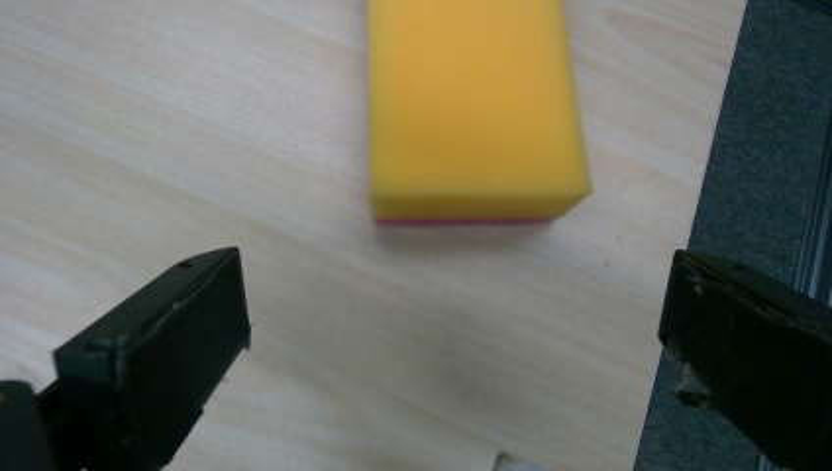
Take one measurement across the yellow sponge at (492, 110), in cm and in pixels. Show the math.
Physical size ~ 6.6 cm
Endpoints: (369, 110), (575, 110)
Size in the image = 575 - 369 = 206 px
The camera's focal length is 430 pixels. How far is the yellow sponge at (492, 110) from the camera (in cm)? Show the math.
Depth = focal length * physical size / size in the image = 430 * 6.6 / 206 = 13.8 cm
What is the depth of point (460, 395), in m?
0.15
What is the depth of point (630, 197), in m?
0.17
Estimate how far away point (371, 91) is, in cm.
13.6
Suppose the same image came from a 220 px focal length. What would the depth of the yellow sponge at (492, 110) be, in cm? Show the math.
Depth = focal length * physical size / size in the image = 220 * 6.6 / 206 = 7.0 cm
